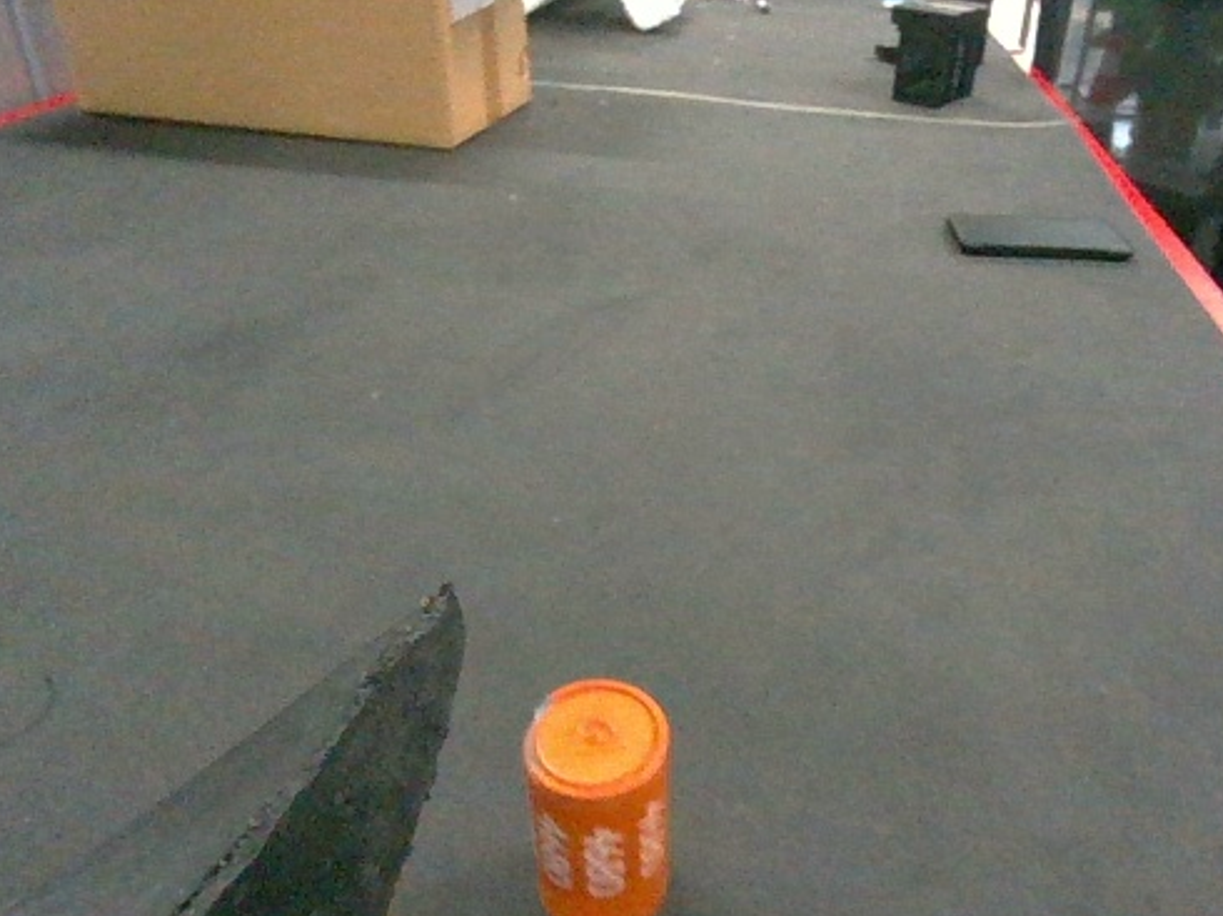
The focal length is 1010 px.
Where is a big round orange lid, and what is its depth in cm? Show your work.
Pixel: (597, 737)
Opposite edges: (527, 737), (667, 737)
Apparent span = 667 - 527 = 140 px
True span: about 4.3 cm
Depth = focal length * true span / apparent span = 1010 * 4.3 / 140 = 31.0 cm
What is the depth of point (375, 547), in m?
0.51
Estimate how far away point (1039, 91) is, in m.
1.60
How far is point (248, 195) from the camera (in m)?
0.96
